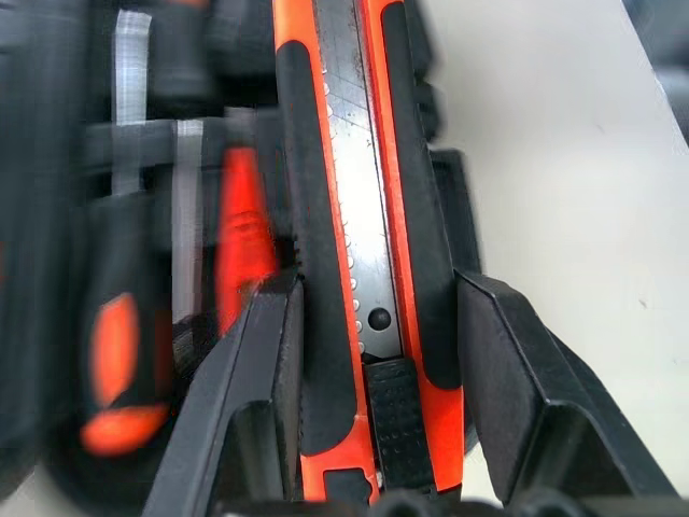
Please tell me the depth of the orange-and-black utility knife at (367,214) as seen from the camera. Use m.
approximately 0.108 m

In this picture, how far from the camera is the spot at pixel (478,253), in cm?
approximately 12.3 cm

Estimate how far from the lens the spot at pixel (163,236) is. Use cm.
approximately 15.1 cm

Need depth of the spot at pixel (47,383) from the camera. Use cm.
approximately 13.0 cm

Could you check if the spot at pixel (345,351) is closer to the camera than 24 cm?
yes

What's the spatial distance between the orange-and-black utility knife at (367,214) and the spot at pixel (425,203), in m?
approximately 0.015 m

